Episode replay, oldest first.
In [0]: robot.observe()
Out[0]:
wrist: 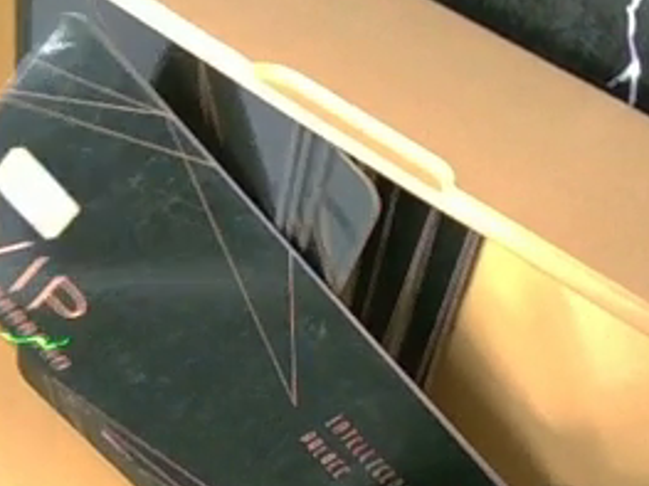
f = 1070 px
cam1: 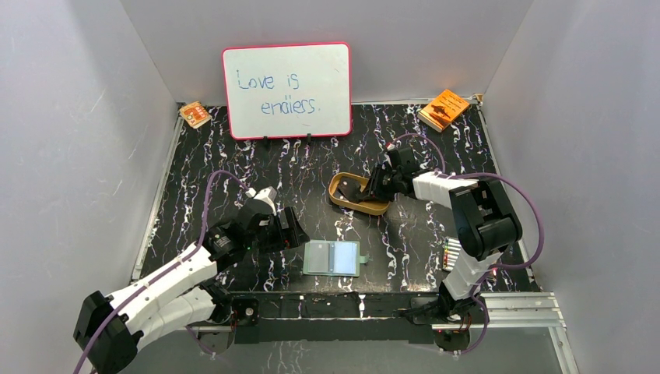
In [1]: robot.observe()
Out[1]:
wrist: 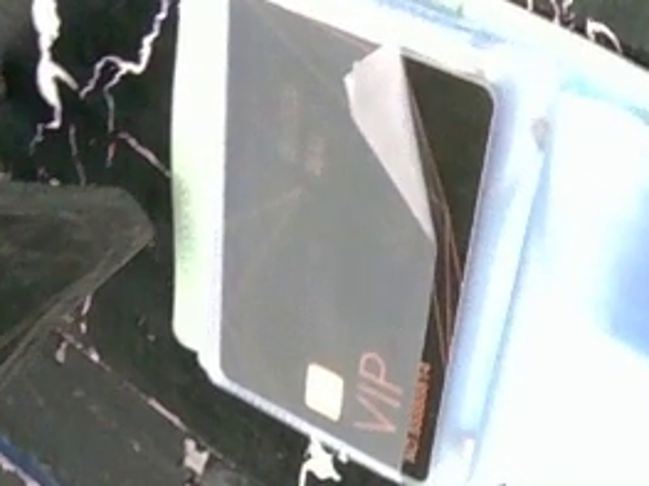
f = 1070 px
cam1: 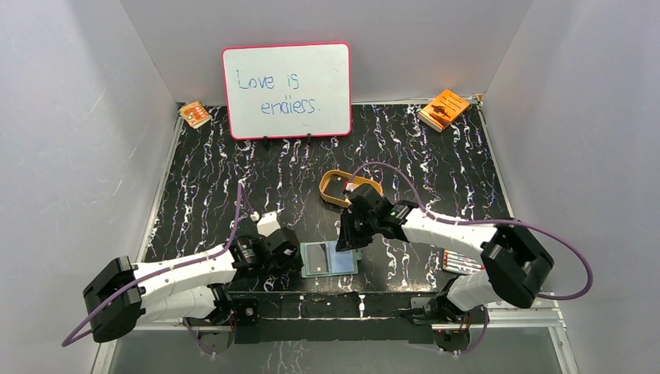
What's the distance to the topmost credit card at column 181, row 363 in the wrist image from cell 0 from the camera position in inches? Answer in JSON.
{"result_in": 6.1}
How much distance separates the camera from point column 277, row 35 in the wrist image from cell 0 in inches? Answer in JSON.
{"result_in": 4.5}
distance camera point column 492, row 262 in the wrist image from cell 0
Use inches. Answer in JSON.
{"result_in": 5.6}
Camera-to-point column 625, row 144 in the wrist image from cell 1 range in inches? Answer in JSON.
{"result_in": 6.3}
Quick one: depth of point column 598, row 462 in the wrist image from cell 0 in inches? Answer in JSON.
{"result_in": 5.6}
